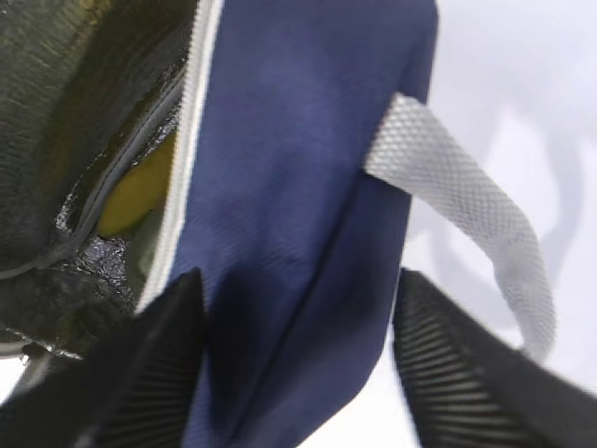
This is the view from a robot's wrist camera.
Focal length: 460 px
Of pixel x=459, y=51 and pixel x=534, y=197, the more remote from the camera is pixel x=459, y=51.
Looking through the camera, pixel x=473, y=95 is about 0.30 m away.
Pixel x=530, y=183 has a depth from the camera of 0.27 m.
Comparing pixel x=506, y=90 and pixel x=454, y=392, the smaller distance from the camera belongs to pixel x=454, y=392.
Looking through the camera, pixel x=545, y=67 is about 0.29 m away.
